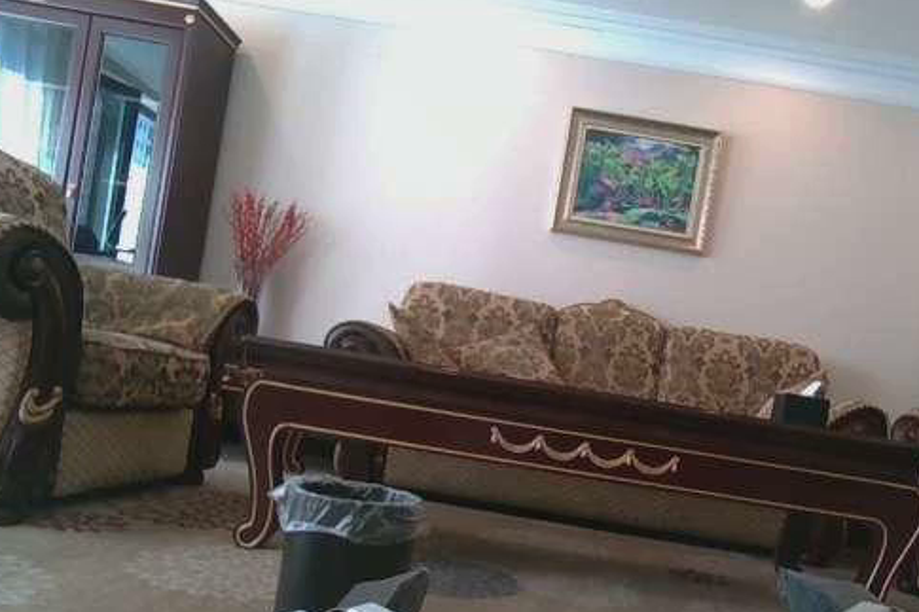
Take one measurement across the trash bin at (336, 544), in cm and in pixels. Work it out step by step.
True size ≈ 20.0 cm
Opposite edges: (285, 545), (412, 543)
Apparent size = √((412 − 285)² + (545 − 543)²) = 127 px
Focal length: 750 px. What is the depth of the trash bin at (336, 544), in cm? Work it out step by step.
Distance from the camera = focal length × true size ÷ apparent size = 750 × 20.0 ÷ 127 = 118.1 cm
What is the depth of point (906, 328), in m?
3.840
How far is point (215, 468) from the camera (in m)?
2.830
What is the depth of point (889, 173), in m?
3.838
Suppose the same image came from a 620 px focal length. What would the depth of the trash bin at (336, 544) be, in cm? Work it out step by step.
Distance from the camera = focal length × true size ÷ apparent size = 620 × 20.0 ÷ 127 = 97.6 cm
